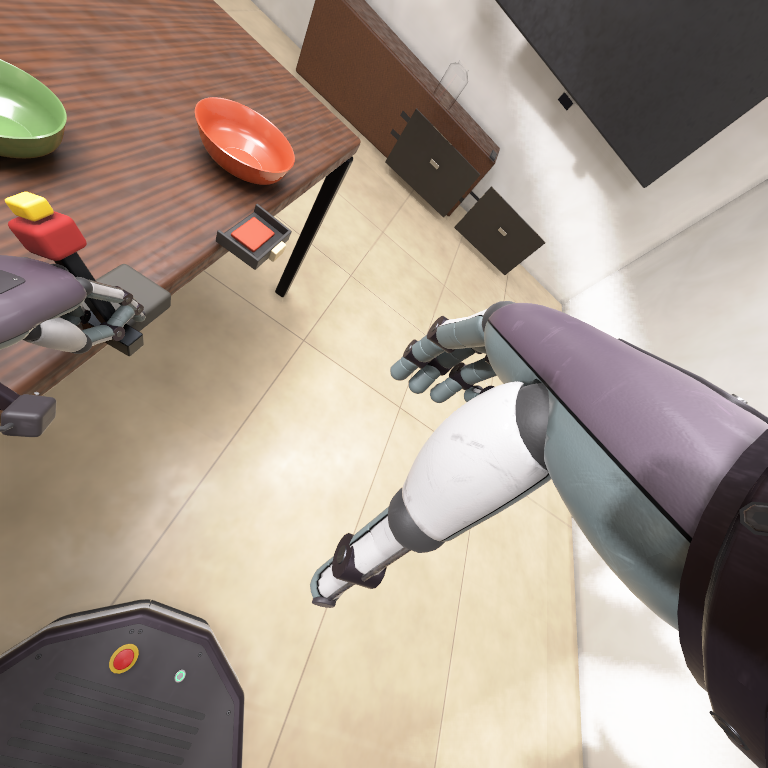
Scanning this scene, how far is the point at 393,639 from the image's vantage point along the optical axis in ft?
3.93

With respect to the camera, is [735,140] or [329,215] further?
[735,140]

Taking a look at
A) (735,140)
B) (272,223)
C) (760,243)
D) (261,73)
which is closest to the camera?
(272,223)

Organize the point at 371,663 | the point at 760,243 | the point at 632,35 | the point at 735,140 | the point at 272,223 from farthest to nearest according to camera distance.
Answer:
the point at 735,140 > the point at 760,243 > the point at 632,35 > the point at 371,663 > the point at 272,223

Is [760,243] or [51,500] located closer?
[51,500]

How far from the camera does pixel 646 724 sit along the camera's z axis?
1.34 metres

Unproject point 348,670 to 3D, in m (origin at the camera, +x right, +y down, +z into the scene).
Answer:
(-0.121, 0.980, 1.081)

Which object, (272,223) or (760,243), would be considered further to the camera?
(760,243)

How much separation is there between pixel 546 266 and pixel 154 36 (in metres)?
3.49

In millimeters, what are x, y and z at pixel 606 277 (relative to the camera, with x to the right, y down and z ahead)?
(2273, -1088, 3229)

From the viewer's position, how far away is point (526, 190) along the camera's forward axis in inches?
114.37

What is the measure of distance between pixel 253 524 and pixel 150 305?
35.86 inches

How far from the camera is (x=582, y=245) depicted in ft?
10.13

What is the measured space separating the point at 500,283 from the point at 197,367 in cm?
265.3

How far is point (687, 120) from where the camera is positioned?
210.8 cm

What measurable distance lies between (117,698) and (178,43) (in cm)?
140.6

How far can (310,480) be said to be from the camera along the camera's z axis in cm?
127.0

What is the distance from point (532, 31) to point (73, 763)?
3.64 m

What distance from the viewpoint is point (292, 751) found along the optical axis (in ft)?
3.04

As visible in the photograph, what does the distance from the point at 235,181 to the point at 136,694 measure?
41.97 inches

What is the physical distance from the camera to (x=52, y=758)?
0.57 m

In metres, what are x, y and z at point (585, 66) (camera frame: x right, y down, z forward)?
(1.324, -2.086, 2.076)

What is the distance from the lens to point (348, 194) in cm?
220.5
